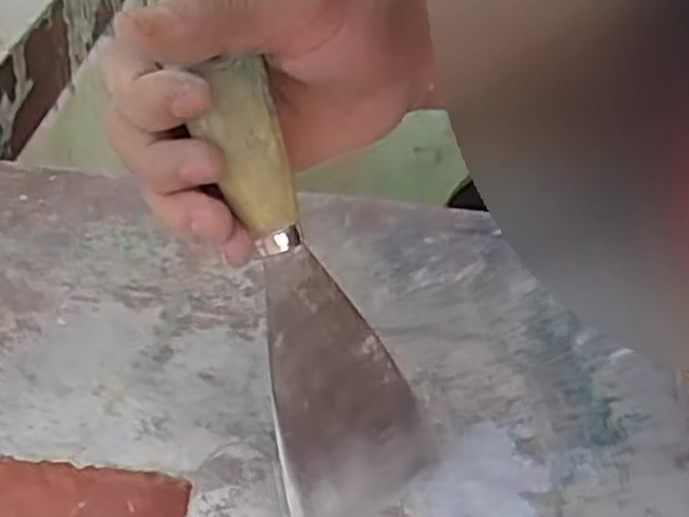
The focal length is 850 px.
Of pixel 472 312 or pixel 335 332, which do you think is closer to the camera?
pixel 335 332

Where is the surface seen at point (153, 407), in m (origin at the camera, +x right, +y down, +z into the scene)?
(-0.083, 0.065, 0.361)

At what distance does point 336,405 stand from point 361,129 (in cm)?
10.2

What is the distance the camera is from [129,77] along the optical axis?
252mm

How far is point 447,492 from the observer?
34.3cm

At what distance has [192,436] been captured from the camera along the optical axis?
0.351m

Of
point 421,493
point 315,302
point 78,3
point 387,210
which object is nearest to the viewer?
point 315,302

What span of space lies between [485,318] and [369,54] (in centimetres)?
18.7

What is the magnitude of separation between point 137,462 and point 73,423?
0.036 m

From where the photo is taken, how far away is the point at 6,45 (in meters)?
0.622

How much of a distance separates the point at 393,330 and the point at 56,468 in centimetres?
16.9

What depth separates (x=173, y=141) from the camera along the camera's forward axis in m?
0.260

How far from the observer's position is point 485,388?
0.391m

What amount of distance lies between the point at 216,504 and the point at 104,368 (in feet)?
0.293

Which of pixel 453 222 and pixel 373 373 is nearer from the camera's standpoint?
pixel 373 373

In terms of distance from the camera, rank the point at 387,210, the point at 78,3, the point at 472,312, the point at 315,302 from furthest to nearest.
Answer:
the point at 78,3 → the point at 387,210 → the point at 472,312 → the point at 315,302

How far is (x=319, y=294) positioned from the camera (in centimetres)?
30.1

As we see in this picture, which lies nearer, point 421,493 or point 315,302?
point 315,302

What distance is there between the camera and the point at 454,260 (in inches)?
18.24

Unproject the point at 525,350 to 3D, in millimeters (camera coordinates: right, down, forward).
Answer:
(87, 45, 412)

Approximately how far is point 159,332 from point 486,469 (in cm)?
16.3

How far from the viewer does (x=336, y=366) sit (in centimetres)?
30.9

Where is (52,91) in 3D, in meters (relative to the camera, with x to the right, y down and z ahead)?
(-0.245, -0.139, 0.699)
